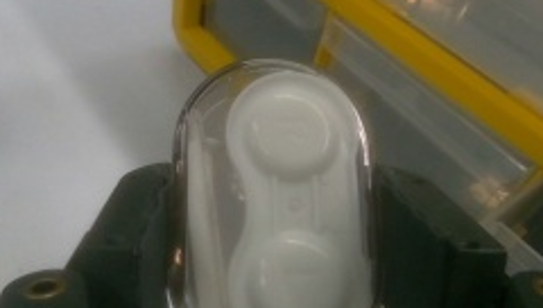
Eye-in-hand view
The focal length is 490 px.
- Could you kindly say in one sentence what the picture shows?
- The picture shows a clear, rounded case containing a white piece, positioned between dark gripper parts with a yellow-edged, clear container in the background.
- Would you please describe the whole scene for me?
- A clear case with a rounded end sits between two dark gripper parts, and a white piece with round caps can be seen inside it. Behind it are clear compartments with yellow edging, next to a plain pale surface.
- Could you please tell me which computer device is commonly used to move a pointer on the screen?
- A mouse
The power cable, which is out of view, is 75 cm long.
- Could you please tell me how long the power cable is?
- The power cable is 75 cm long.
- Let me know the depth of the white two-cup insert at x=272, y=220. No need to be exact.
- approximately 8 cm
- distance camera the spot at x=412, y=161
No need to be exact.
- approximately 26 cm
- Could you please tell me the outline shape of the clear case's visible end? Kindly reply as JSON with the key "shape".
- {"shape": "rounded"}
